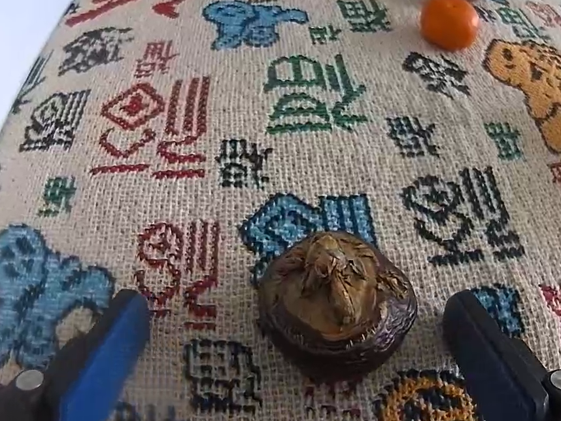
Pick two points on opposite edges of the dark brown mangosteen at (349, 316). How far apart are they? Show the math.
Real span ≈ 3.9 cm
Opposite edges: (280, 254), (391, 354)
Span in the image = √((391 - 280)² + (354 - 254)²) = 149 px
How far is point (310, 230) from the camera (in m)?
0.135
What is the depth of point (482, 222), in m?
0.135
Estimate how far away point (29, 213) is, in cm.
13.8
